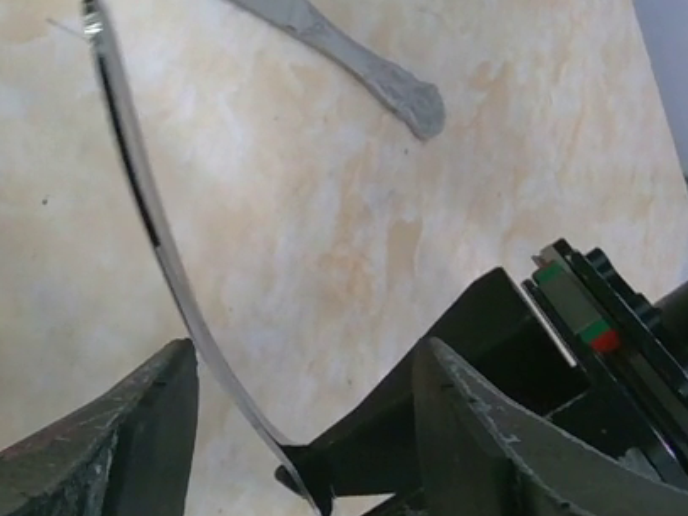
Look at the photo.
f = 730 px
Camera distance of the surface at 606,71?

54.6 cm

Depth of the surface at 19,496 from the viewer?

7.2 cm

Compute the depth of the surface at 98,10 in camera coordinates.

20.8 cm

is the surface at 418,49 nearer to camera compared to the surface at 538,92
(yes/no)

yes

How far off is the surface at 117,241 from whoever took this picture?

22.6 cm

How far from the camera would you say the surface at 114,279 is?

22.6 cm

